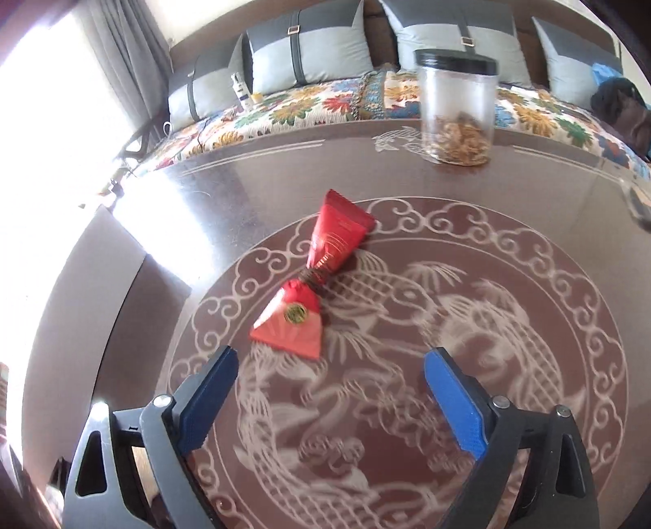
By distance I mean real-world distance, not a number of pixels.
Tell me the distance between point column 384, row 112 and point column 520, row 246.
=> about 0.588 meters
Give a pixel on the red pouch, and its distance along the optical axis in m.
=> column 313, row 280, 0.171 meters
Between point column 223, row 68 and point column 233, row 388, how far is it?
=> about 1.435 meters
